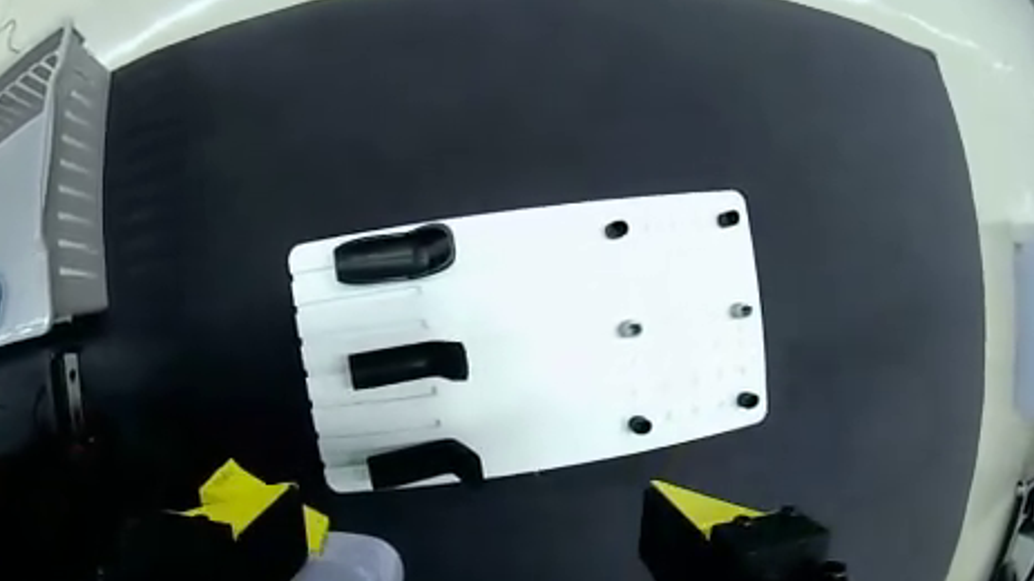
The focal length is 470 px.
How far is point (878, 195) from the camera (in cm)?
28.3
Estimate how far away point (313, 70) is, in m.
0.27
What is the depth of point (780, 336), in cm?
28.4
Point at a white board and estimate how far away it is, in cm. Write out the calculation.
Location: (539, 296)
Edges: (515, 214), (548, 468)
Size in the image = √((548 - 515)² + (468 - 214)²) = 256 px
Actual size ≈ 15.4 cm
Distance = focal length × actual size / size in the image = 470 × 15.4 / 256 = 28.3 cm
